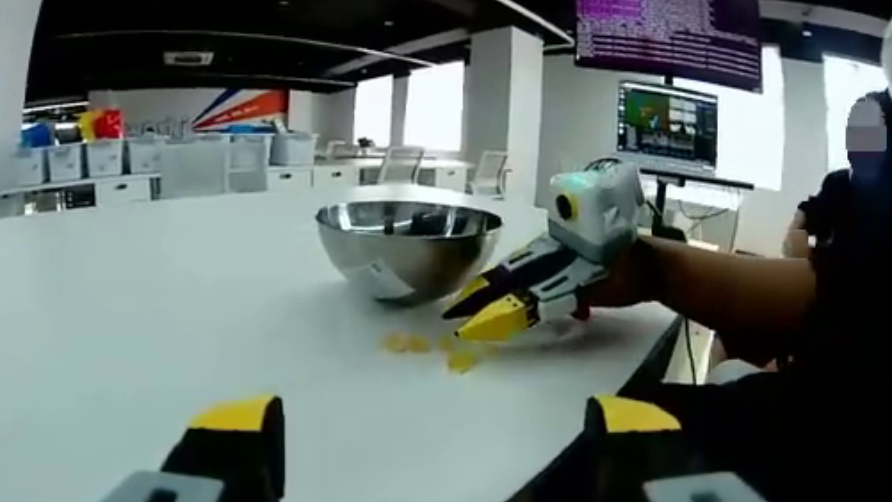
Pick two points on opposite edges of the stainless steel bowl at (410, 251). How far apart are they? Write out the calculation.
Actual span ≈ 15.4 cm
Opposite edges: (326, 252), (490, 252)
Span in pixels = 490 − 326 = 164 px
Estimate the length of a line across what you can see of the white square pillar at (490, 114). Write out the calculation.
Actual span ≈ 104.0 cm
Opposite edges: (463, 113), (540, 116)
Span in pixels = √((540 − 463)² + (116 − 113)²) = 77 px
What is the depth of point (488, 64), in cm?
465.2
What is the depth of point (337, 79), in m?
6.19
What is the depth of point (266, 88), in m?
6.12
